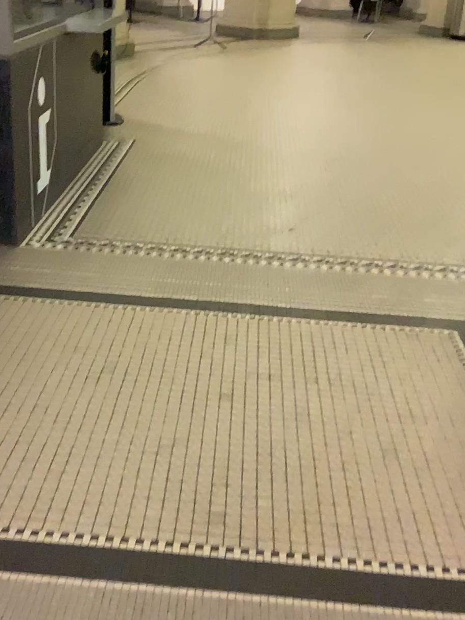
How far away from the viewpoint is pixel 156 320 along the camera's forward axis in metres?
3.38

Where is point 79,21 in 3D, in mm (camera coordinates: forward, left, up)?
(4826, 914, 1731)

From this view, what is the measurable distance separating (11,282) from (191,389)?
48.0 inches

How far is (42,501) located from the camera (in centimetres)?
227

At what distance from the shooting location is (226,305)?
3.58m

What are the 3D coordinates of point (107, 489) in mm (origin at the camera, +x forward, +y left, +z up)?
(2346, 364, -520)

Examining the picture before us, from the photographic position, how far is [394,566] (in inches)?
83.9

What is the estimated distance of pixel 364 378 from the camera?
3.08 metres

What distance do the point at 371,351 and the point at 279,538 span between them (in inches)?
49.3

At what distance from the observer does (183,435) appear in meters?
2.63

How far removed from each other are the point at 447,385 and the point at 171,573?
1.46 m

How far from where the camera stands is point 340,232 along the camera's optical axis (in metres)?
4.60

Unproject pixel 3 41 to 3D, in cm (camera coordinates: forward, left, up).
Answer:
(377, 108, 127)

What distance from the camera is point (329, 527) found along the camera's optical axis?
2.27 meters

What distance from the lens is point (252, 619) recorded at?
1.94 metres

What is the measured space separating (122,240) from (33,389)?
162 cm
